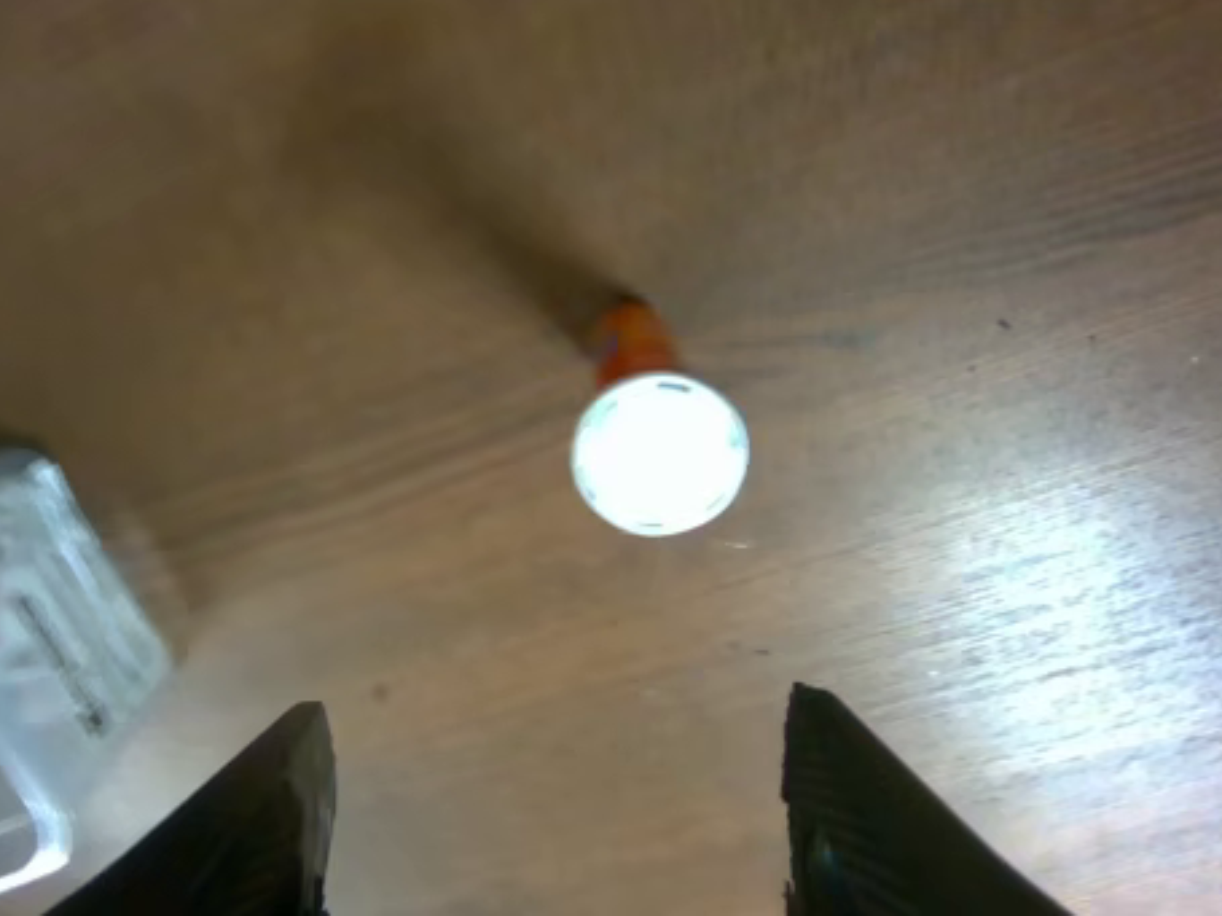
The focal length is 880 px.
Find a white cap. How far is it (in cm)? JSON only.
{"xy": [659, 436], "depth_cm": 17.7}
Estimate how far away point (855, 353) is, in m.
0.305
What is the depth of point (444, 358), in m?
0.316
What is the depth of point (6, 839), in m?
0.392
